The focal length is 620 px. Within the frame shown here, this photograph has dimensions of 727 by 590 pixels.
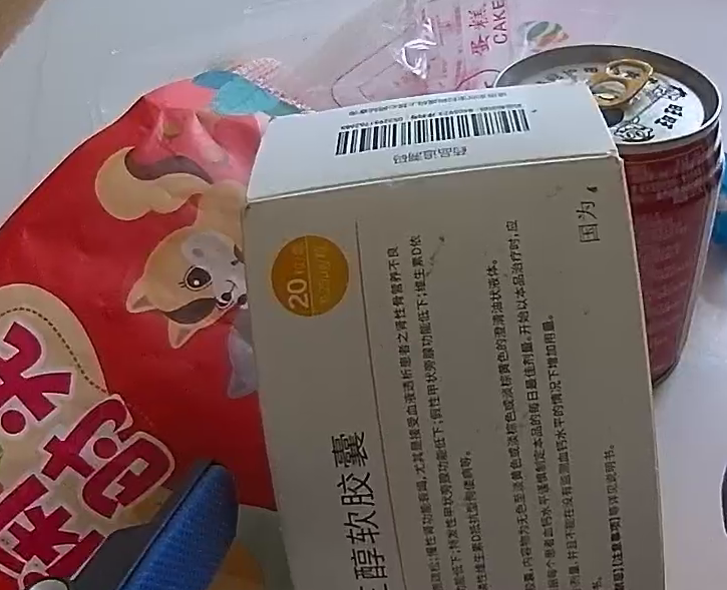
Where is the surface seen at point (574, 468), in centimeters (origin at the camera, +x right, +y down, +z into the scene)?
(3.2, 2.7, 9.0)

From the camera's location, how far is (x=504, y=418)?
92 millimetres

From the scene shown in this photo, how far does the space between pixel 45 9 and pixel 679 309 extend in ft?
1.477

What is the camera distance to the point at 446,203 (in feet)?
0.311

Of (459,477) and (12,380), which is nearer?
(459,477)

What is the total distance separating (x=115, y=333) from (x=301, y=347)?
0.060 meters

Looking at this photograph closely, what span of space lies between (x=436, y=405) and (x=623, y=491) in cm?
3.3

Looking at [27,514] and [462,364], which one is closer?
[462,364]

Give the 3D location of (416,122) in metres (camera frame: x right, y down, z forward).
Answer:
(0.009, -0.031, 0.109)

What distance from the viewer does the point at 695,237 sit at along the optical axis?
0.476 feet

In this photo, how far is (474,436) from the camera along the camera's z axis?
0.093m

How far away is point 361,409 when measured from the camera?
96 millimetres

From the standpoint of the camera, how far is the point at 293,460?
0.320ft

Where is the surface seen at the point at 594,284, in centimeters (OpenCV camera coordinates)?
(3.5, -0.2, 9.0)

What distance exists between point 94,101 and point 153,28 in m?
0.078

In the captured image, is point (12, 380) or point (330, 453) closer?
point (330, 453)

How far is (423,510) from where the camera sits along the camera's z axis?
0.307 ft

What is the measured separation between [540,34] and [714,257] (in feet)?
0.767

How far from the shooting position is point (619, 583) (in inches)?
3.45

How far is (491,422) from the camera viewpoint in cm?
9.2

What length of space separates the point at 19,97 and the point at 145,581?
423 mm
